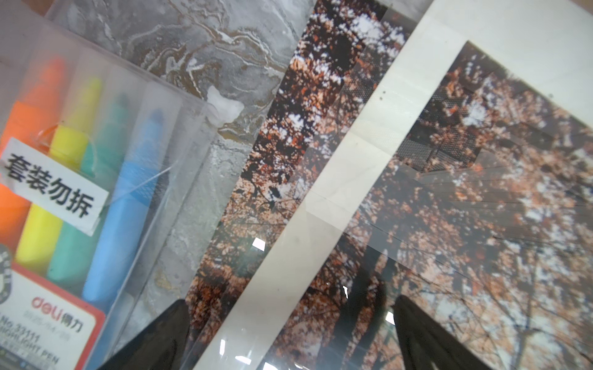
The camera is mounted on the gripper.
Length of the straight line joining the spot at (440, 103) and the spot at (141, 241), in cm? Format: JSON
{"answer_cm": 16}
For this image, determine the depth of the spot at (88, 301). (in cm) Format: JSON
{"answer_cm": 9}
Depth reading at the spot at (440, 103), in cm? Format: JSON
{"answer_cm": 11}
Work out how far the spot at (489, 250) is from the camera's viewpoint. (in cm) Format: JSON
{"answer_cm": 10}
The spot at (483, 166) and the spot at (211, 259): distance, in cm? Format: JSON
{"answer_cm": 14}
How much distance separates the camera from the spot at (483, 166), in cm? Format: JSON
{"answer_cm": 11}
